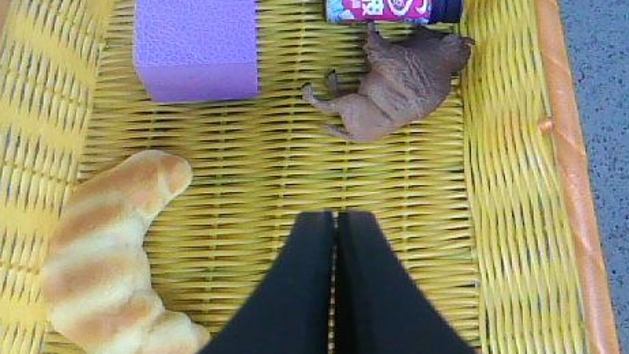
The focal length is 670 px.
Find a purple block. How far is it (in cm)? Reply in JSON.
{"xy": [195, 25], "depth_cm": 34.0}
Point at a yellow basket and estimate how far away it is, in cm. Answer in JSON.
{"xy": [477, 191], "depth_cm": 36.2}
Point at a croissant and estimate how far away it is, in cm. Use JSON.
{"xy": [104, 304], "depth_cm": 30.7}
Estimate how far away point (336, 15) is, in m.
0.383
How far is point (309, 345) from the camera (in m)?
0.073
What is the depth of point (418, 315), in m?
0.077
